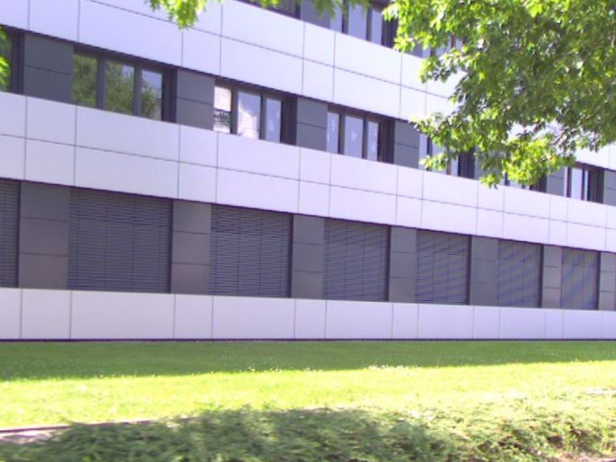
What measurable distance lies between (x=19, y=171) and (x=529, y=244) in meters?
19.2

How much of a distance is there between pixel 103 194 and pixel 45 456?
15440 mm

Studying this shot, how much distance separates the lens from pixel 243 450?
6.61 m

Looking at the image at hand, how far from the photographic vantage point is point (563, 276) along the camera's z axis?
111 feet

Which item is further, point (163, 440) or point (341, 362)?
point (341, 362)

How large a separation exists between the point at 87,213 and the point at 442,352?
348 inches

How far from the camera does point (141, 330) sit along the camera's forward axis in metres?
21.3

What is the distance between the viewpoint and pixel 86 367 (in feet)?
45.6

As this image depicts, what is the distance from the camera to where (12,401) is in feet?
35.2

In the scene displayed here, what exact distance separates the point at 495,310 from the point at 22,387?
2144cm

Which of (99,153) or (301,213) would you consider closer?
(99,153)

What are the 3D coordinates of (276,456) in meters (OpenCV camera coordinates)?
(-0.24, 1.63, 6.76)

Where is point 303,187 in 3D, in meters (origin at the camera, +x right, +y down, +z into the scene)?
(-0.14, -1.11, 24.98)

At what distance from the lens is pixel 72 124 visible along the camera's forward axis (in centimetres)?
2035

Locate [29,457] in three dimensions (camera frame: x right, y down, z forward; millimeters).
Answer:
(-1748, 1365, 5568)

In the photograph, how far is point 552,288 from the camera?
3332cm

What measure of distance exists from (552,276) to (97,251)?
725 inches

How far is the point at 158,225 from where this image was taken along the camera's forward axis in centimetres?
2209

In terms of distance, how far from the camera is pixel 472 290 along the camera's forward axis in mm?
30166

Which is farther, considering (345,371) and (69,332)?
(69,332)

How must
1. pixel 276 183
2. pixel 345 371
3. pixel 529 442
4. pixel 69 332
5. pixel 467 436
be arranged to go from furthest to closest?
pixel 276 183 > pixel 69 332 > pixel 345 371 > pixel 529 442 > pixel 467 436

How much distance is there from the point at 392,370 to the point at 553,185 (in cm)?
1868

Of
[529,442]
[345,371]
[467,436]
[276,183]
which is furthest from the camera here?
[276,183]
